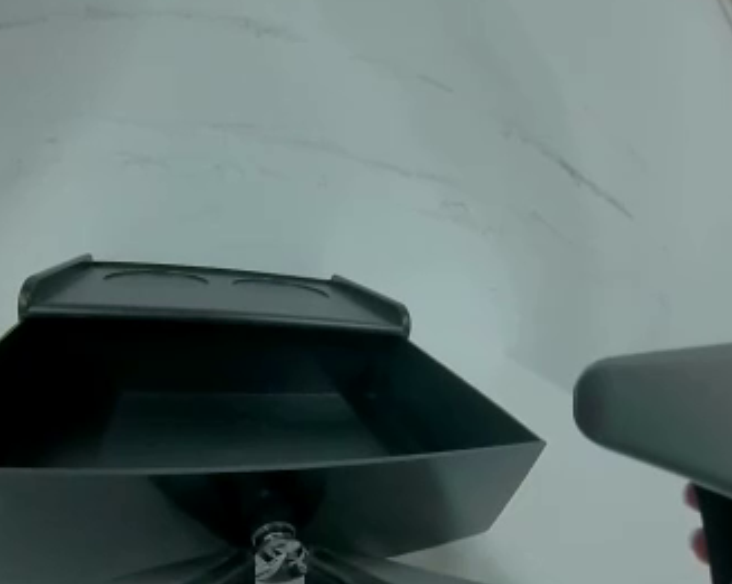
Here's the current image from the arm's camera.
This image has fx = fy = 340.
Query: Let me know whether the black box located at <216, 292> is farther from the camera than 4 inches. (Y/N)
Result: Y
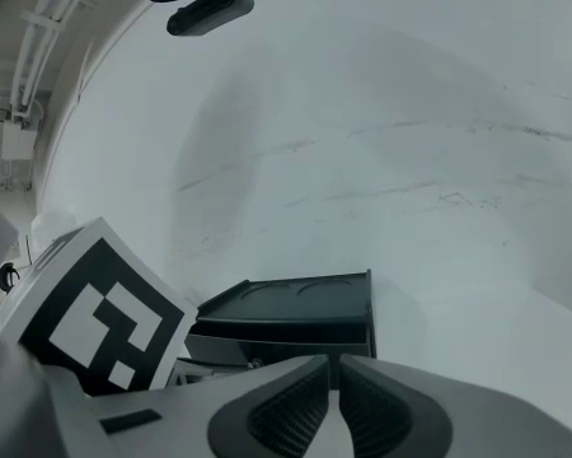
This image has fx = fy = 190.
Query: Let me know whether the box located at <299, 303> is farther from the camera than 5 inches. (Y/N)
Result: Y
